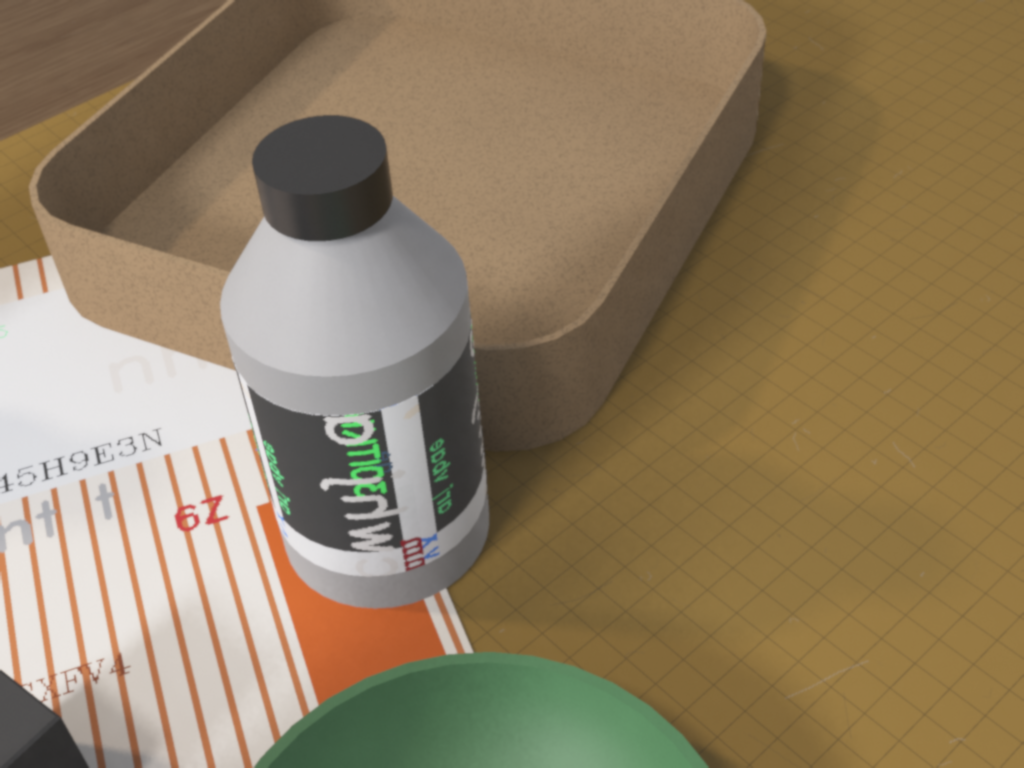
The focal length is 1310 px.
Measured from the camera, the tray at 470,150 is 509 mm away.
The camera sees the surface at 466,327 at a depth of 321 mm.
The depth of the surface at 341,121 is 300 mm.
